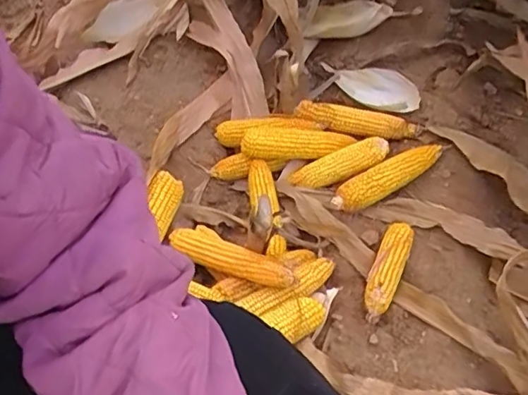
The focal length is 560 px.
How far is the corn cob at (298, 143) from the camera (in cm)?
96.1
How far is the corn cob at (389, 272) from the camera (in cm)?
82.6
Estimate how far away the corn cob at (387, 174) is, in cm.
90.7
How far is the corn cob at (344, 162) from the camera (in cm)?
94.2
